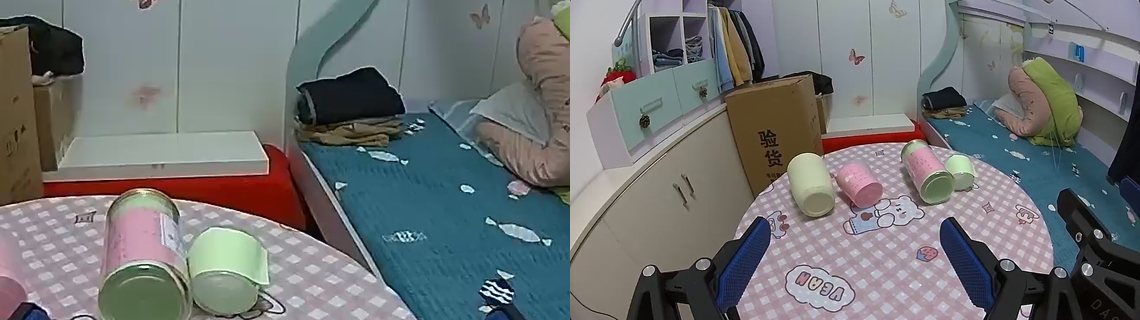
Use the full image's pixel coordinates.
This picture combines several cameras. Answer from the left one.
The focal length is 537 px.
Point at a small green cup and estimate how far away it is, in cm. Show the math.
Position in the image: (227, 270)
Edges: (226, 227), (232, 316)
Size in the image = √((232 - 226)² + (316 - 227)²) = 89 px
Real size ≈ 7.0 cm
Depth = focal length × real size / size in the image = 537 × 7.0 / 89 = 42.2 cm
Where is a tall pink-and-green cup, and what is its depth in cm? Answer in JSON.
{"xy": [144, 276], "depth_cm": 35.9}
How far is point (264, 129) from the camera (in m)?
1.90
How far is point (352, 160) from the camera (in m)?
1.52
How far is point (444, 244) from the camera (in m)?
1.09
